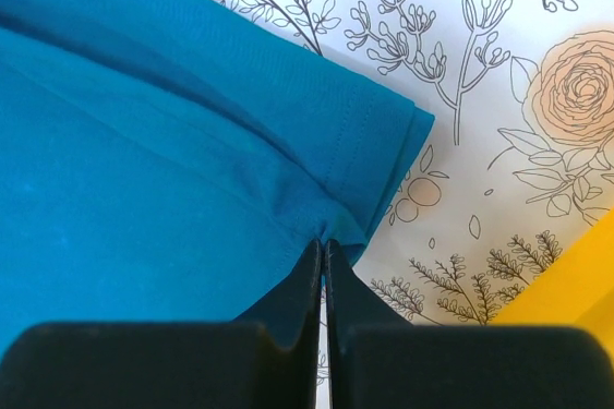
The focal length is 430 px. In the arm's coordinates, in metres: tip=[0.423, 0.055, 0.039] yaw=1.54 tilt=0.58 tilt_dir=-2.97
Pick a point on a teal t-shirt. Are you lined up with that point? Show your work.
Teal t-shirt: at (168, 149)
Spot straight below the gripper: (329, 232)
Offset right in the image ≈ -0.066 m
Offset up in the image ≈ 0.028 m
Image right, in the arm's axes = (cos(yaw), sin(yaw)) = (cos(1.54), sin(1.54)) = (0.031, 1.000)
Image up, in the arm's axes = (-sin(yaw), cos(yaw)) = (-1.000, 0.031)
Move = offset right × image right + offset up × image up = -0.066 × (0.031, 1.000) + 0.028 × (-1.000, 0.031) = (-0.030, -0.065) m
Goal = tip + move = (0.423, 0.055) + (-0.030, -0.065) = (0.393, -0.010) m
Length of the move = √((-0.030)² + (-0.065)²) = 0.072 m
Lined up (within 0.02 m)? 0.072 ≥ 0.02, so no
